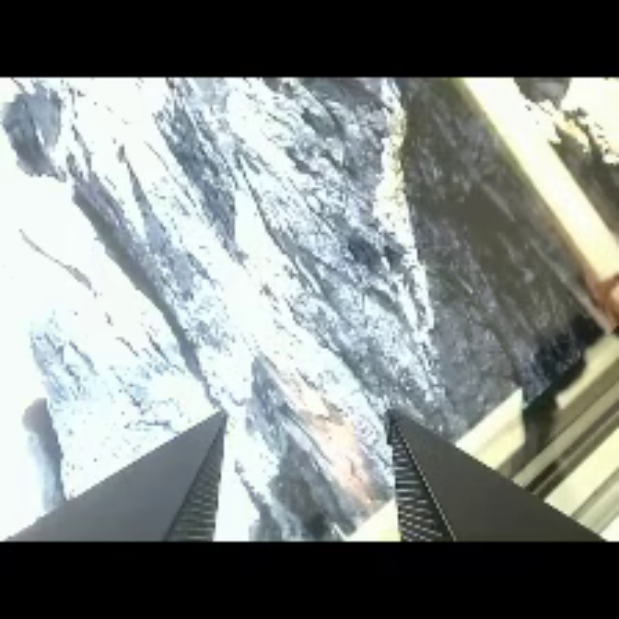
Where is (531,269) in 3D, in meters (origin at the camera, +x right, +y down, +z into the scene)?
(0.195, -0.041, 0.531)

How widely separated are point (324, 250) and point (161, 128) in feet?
0.487

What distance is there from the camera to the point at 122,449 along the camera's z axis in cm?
44.2

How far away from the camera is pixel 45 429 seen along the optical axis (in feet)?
1.428

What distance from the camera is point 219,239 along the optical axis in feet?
1.570

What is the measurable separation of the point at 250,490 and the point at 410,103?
1.063ft

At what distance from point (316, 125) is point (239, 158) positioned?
0.221 feet

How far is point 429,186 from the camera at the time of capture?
20.54 inches

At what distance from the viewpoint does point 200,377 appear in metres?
0.460

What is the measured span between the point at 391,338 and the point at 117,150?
0.241 meters

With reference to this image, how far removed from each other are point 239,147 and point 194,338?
0.482 feet

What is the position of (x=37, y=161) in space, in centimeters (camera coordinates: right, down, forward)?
(-17.5, -11.0, 46.1)

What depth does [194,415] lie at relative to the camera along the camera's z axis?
0.455 meters

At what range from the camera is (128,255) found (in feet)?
1.526

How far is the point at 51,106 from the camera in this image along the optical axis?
468 millimetres

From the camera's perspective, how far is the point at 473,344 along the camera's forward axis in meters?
0.510

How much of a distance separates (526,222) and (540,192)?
30 millimetres

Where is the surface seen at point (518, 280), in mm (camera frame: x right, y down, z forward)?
(182, -32, 527)
